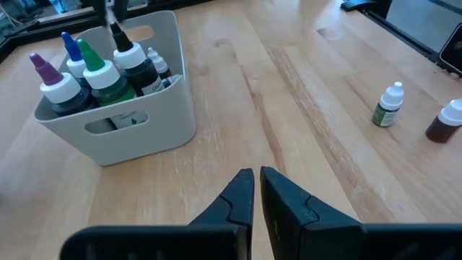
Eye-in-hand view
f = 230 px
To keep a tool well away from the white cap @ (63, 90), on which side of the small bottle @ (390, 102) should it wait, right or left in the image?
right
If this photo were rotated 180 degrees, would the small bottle @ (390, 102) end up left of centre?
yes
If each half of the frame held a separate inventory, which half's inventory, left or right, would contain the white cap @ (63, 90)?
left
To slide the green bottle @ (112, 91) toward the centre of the photo, which side of it should you push on, left or right?
left
